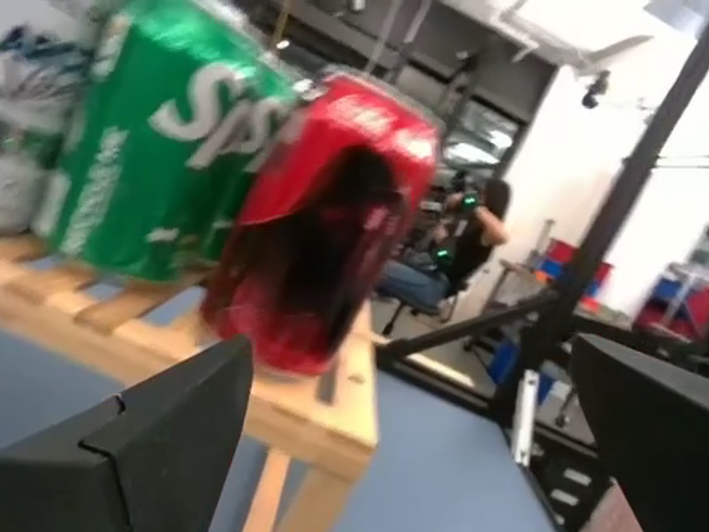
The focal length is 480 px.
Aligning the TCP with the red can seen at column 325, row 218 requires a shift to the left.
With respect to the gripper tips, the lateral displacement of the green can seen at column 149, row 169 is 9.9 cm left.
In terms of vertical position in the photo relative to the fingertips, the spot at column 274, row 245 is further up.
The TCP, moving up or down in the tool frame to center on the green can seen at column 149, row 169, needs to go 2.9 cm up.
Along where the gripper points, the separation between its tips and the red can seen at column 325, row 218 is 8.2 cm.
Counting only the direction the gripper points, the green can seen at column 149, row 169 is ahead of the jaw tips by 10.0 cm.
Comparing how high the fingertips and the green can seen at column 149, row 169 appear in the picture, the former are lower.
